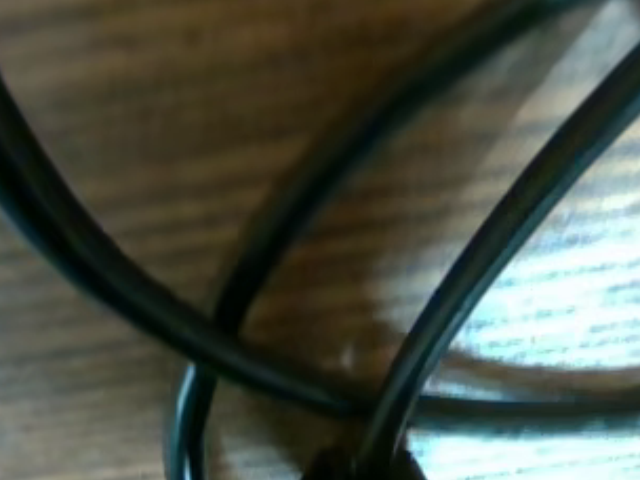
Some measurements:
Seen from the camera, pixel (43, 348) lies further off than pixel (188, 5) by about 0.020 meters.
In camera coordinates, pixel (297, 300) has a depth of 0.085 meters.
From the viewpoint of this photo, pixel (451, 457) is 0.095 meters away.
Pixel (245, 342) sits 0.086 meters from the camera.
